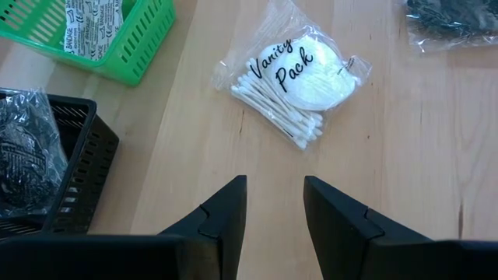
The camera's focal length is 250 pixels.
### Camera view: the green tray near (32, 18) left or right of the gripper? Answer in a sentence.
Measured against the claw, the green tray near (32, 18) lies left.

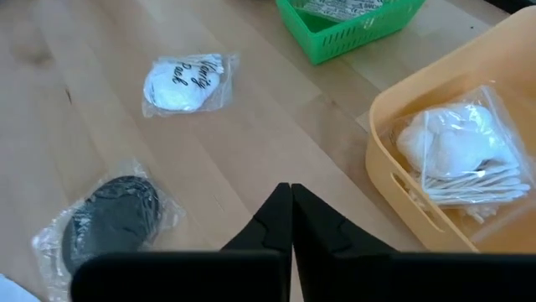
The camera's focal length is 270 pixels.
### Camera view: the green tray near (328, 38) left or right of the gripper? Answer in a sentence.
Measured against the claw, the green tray near (328, 38) lies right.

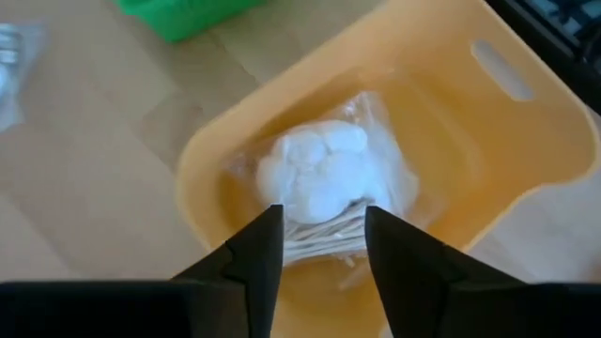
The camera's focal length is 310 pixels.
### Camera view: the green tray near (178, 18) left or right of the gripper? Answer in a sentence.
Measured against the claw, the green tray near (178, 18) lies left.

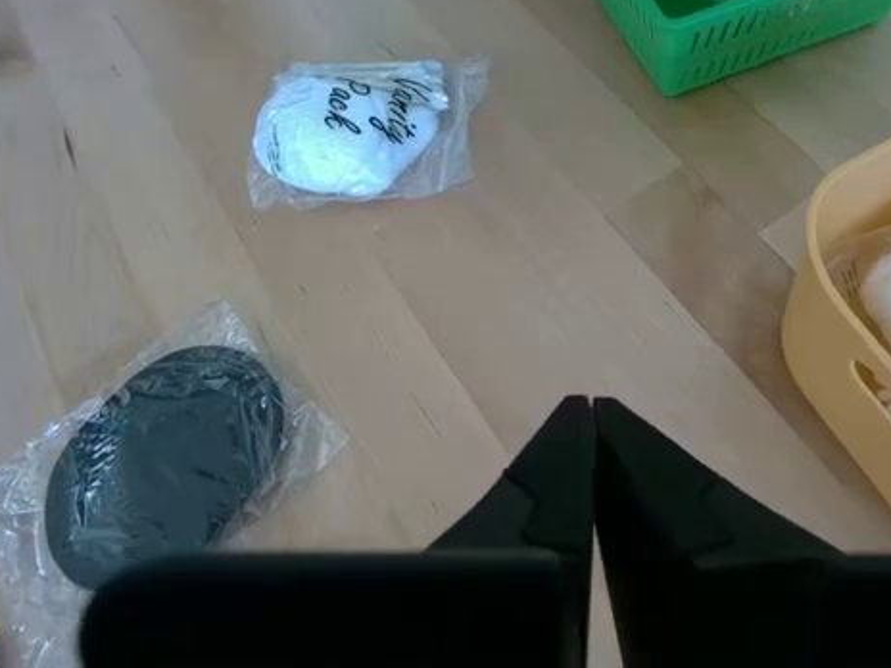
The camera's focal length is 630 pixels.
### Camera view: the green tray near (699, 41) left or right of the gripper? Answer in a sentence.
Measured against the claw, the green tray near (699, 41) lies right.

